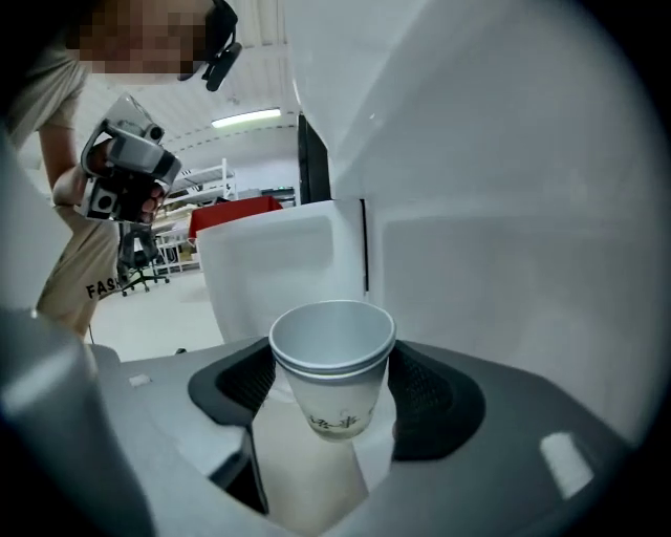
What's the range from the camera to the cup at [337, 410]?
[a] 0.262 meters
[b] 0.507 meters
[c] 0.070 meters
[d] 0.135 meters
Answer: c
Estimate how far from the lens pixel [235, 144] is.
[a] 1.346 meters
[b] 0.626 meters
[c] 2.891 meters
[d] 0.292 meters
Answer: c
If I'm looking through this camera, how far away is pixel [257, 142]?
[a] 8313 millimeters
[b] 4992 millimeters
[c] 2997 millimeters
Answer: c
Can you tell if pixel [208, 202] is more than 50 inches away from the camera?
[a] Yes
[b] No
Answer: a
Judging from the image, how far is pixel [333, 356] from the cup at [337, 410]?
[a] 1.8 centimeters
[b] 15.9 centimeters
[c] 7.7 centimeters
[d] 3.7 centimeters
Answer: d
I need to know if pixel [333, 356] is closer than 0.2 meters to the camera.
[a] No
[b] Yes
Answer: b
